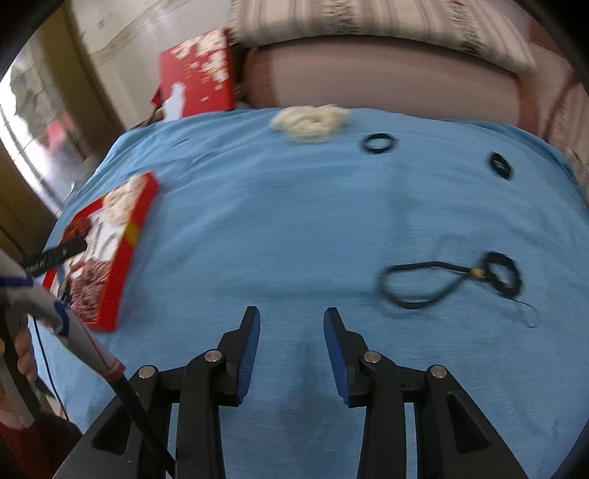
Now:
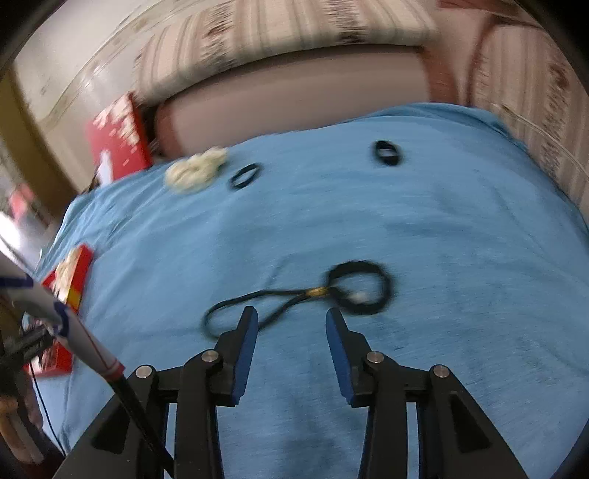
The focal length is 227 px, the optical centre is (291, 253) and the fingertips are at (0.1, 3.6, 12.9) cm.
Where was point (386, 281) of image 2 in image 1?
[516, 275]
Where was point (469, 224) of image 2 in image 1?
[560, 246]
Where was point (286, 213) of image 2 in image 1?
[433, 192]
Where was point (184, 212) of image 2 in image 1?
[310, 160]
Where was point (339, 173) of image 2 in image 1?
[468, 170]
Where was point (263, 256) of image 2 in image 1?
[421, 228]
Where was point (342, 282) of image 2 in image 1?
[493, 268]
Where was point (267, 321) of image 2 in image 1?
[445, 291]
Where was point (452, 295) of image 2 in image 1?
[549, 296]
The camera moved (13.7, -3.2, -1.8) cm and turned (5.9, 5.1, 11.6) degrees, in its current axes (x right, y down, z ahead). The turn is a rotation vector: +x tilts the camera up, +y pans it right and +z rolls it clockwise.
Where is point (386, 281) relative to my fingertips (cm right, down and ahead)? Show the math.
Same point in image 1: (516, 275)
Lens distortion: too large to triangulate
Estimated depth ~ 17.7 cm
Right of the camera ~ 7.9 cm
Down from the camera ~ 2.3 cm
From the fingertips = (right, down, depth) - fingertips = (7.9, 2.3, 17.7) - (0.1, 3.6, 12.9) = (7.8, -1.3, 4.8) cm
Between the fingers? no
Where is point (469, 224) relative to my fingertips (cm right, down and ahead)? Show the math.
Same point in image 1: (560, 246)
Lens distortion: too large to triangulate
Estimated depth ~ 18.2 cm
Right of the camera ~ 18.7 cm
Down from the camera ~ -3.1 cm
From the fingertips = (right, down, depth) - fingertips = (18.7, -3.1, 18.2) - (0.1, 3.6, 12.9) = (18.6, -6.7, 5.3) cm
Between the fingers? no
